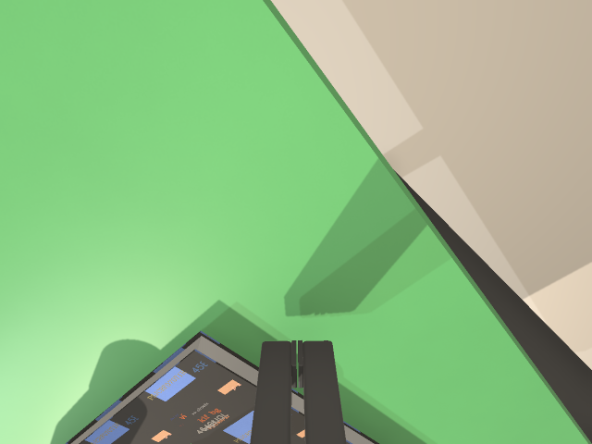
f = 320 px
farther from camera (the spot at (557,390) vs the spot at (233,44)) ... the spot at (557,390)
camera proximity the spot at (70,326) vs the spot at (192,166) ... the spot at (192,166)
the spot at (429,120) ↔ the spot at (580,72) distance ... 38.3 centimetres
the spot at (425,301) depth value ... 15.3 centimetres
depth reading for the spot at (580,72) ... 80.6 centimetres
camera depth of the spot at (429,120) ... 84.6 centimetres
